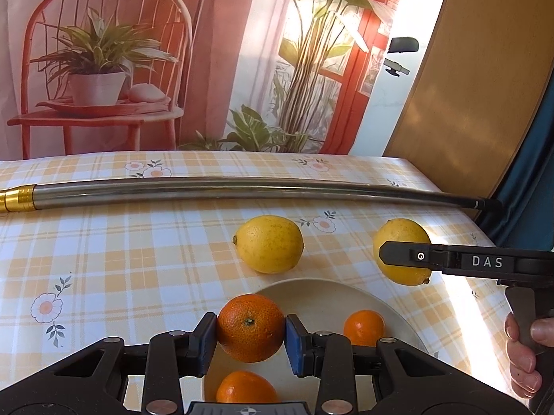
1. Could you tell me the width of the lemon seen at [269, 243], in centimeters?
6.0
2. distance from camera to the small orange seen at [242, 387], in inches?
6.6
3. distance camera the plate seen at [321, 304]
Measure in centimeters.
25.9
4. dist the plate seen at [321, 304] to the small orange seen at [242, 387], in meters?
0.119
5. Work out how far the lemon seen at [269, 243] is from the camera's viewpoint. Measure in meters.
0.258
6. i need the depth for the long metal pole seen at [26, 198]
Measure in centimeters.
26.4
